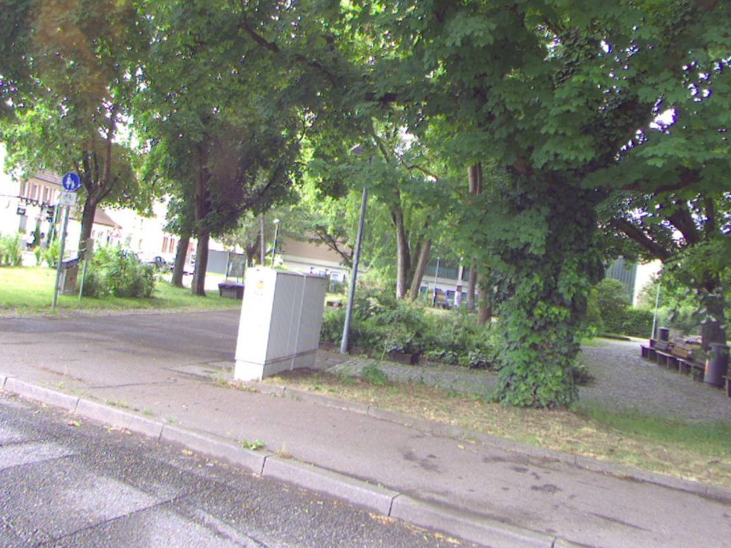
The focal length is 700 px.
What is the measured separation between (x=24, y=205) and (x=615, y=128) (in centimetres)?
5720

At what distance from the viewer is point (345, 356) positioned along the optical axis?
1391 centimetres

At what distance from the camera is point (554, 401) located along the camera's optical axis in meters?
8.59

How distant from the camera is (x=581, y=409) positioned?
896 centimetres

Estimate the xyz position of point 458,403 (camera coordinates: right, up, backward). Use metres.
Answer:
(1.12, -1.52, -8.75)

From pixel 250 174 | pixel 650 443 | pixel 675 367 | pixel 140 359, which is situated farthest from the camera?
pixel 250 174

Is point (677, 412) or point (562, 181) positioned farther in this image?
point (677, 412)

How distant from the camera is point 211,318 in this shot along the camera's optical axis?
720 inches

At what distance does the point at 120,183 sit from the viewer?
1265 inches

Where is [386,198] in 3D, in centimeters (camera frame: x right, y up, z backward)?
(22, 82, -787)

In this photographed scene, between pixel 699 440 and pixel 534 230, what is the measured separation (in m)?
3.29

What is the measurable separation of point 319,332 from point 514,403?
313 cm

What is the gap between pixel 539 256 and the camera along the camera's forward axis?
788 cm

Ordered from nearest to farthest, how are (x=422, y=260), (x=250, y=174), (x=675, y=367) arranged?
1. (x=675, y=367)
2. (x=250, y=174)
3. (x=422, y=260)

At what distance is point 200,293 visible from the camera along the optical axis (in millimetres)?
26807

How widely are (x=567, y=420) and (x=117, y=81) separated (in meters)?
9.63

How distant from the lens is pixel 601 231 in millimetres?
8414

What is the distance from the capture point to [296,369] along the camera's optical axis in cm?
952

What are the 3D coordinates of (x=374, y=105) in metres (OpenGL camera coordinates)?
(0.11, 2.37, -10.24)

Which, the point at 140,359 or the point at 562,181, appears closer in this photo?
the point at 562,181

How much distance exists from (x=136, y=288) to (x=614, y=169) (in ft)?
54.0

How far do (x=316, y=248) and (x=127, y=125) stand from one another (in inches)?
1700

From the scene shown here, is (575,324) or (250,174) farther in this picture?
(250,174)
